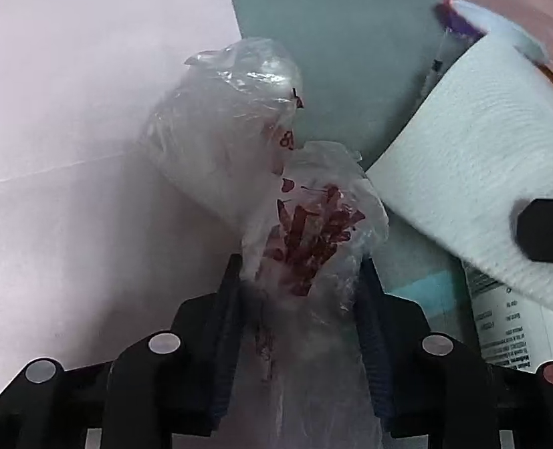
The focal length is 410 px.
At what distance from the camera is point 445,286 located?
147 mm

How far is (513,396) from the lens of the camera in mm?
66

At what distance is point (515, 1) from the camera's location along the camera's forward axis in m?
0.246

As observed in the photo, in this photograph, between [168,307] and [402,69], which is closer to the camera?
[168,307]

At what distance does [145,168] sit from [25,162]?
0.047 metres

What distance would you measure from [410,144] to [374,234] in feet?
0.135

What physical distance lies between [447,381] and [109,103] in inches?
5.66

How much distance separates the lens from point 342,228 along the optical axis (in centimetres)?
10.3

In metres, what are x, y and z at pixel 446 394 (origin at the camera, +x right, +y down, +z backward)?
(0.030, 0.032, -0.067)

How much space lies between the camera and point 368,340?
3.56 inches

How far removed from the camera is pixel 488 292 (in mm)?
131

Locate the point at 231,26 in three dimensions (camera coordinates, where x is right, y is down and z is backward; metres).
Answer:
(-0.021, -0.090, -0.171)

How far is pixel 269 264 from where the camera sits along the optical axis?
0.103 meters

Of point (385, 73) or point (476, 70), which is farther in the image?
point (385, 73)

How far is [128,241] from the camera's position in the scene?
5.05 inches

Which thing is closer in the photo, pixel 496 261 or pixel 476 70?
pixel 496 261

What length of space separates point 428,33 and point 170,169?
16.4 cm

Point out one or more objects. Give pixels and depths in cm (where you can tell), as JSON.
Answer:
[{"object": "crumpled clear plastic bag", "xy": [303, 227]}, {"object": "white paper towel", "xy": [491, 162], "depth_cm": 11.6}]
